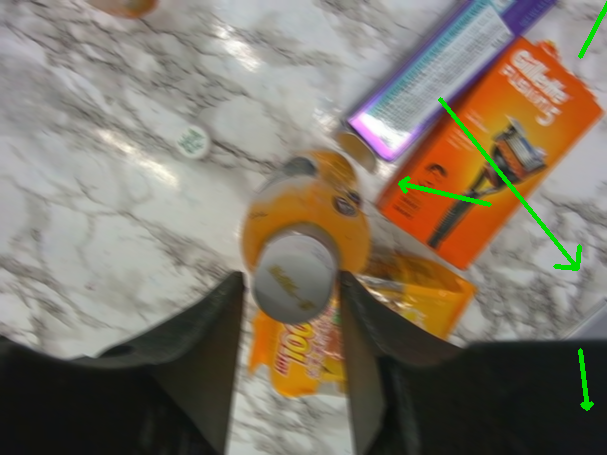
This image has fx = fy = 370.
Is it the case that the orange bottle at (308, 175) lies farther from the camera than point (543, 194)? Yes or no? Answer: No
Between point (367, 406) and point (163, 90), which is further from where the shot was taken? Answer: I think point (163, 90).
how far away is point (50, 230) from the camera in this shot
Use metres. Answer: Approximately 0.354 metres.
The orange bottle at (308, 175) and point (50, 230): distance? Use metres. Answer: Somewhere around 0.298 metres.
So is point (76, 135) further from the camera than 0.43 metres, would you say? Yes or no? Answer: No
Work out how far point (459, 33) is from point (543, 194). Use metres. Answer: Approximately 0.176 metres.
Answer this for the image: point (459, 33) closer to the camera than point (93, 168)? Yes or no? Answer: Yes
